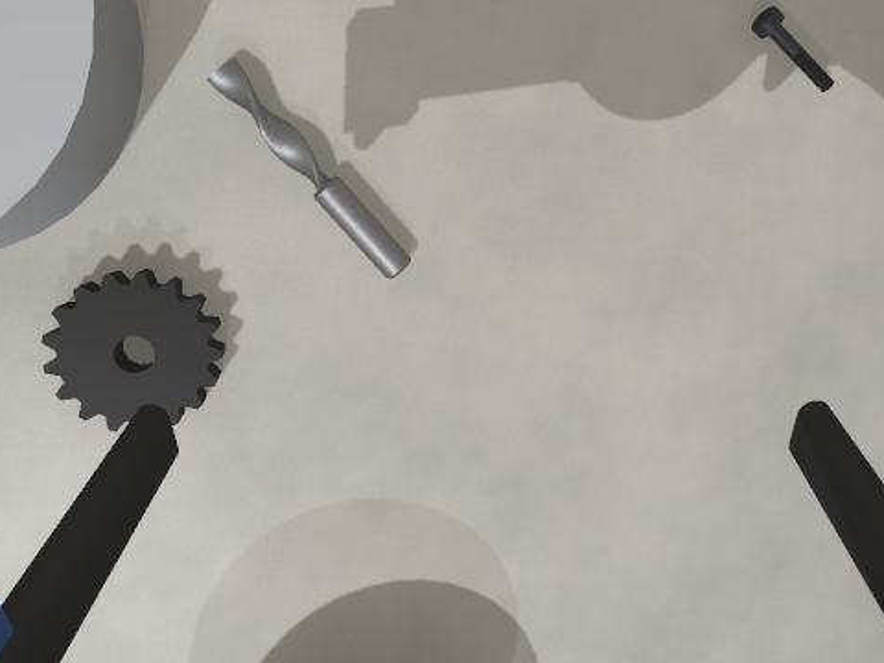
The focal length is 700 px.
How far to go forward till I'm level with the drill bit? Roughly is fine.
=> 4 inches.
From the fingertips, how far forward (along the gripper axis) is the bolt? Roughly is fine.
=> 6 inches.
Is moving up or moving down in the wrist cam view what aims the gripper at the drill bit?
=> Up.
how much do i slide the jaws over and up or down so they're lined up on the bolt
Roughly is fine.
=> 4 inches to the right, 2 inches up.
